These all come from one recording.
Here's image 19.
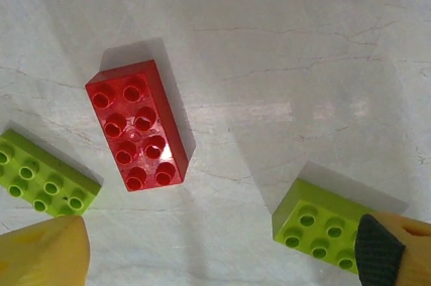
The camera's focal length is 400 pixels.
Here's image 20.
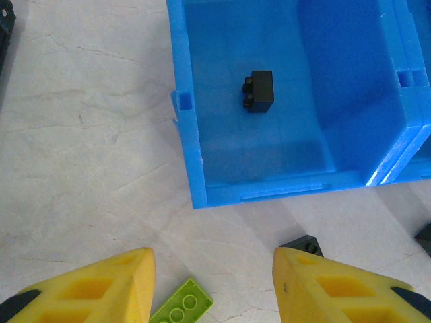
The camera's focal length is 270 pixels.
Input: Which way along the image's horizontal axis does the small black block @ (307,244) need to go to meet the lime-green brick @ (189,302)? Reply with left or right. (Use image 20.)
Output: Left.
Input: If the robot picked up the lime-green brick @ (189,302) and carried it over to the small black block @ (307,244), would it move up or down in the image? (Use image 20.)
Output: Up.
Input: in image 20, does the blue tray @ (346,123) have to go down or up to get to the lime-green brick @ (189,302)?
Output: Down.
